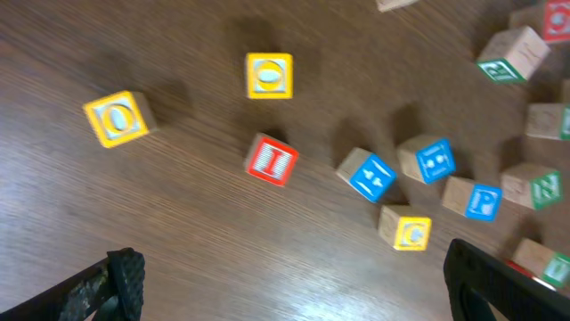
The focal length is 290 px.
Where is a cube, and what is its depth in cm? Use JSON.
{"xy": [119, 114], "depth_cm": 19.0}
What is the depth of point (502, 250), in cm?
30.9
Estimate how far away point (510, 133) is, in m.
0.28
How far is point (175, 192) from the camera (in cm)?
23.7
